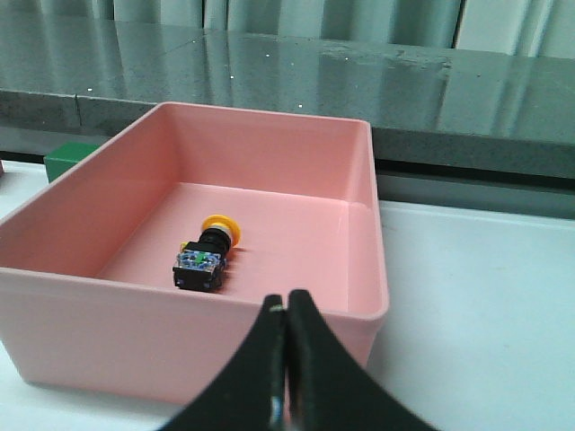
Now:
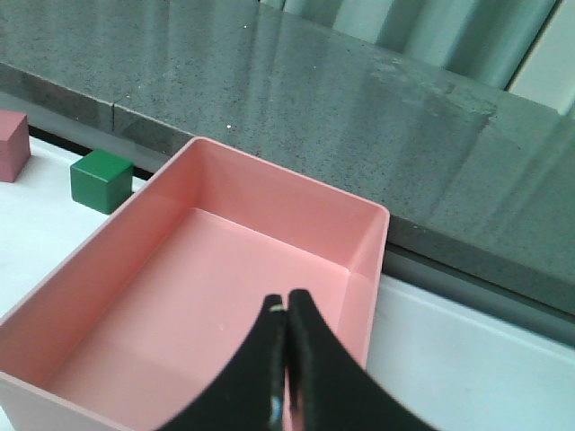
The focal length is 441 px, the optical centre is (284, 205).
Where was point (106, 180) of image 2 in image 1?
hidden
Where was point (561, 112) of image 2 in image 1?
[509, 53]
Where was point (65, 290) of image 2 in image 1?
[52, 223]
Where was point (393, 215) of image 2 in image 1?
[374, 126]
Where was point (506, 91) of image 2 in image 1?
[452, 48]
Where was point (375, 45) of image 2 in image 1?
[320, 38]
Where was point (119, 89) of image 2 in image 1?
[80, 86]
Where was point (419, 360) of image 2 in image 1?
[440, 255]
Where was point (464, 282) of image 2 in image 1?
[463, 182]
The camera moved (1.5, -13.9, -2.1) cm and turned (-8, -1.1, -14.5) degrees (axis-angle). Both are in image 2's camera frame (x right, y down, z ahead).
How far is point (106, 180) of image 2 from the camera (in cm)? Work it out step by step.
Same point in image 1: hidden, so can't triangulate
Estimated depth: about 49.3 cm
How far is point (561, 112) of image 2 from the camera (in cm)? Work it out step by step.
Same point in image 1: (509, 53)
Lens distortion: small
Corrected for the turn = (509, 53) rotated by (8, 1.1, 14.5) degrees = (573, 47)
Shift in y = 47 - 112 = -65 px
Pixels from centre = 47 - 205 = -158 px
Depth = (focal length * move down - pixels from centre * move ahead) / shift = (441 * (-13.9) - (-158) * (-2.1)) / (-65) = (-6129.9 - 331.8) / (-65) = -6461.7 / (-65) = 99.4 cm
